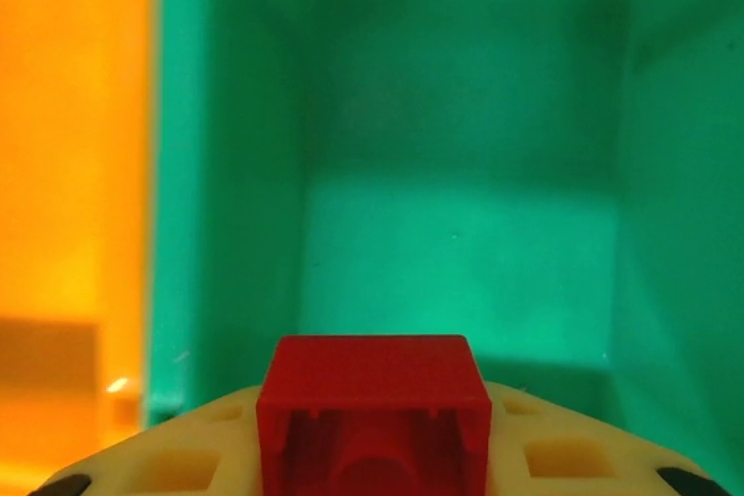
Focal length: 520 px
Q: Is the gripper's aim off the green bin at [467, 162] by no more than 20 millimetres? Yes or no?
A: no
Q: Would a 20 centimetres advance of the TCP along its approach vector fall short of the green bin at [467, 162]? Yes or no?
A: no
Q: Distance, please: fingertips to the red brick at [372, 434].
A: Around 0.9 inches to the red brick at [372, 434].
